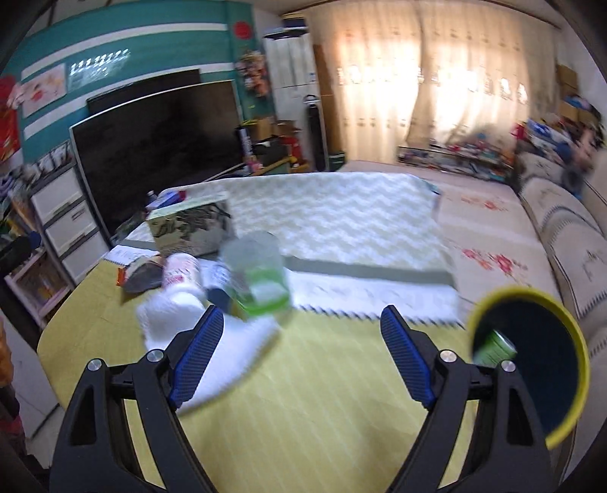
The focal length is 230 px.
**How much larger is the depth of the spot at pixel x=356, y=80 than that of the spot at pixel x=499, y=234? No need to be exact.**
1.12 m

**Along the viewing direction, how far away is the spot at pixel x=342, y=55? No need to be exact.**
2.00 m

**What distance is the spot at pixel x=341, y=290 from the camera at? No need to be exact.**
0.22 m

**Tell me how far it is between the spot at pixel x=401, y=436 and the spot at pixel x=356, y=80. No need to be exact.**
2.95 m

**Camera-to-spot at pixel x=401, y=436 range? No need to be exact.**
0.11 m

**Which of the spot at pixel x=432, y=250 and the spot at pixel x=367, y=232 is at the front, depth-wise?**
the spot at pixel x=432, y=250

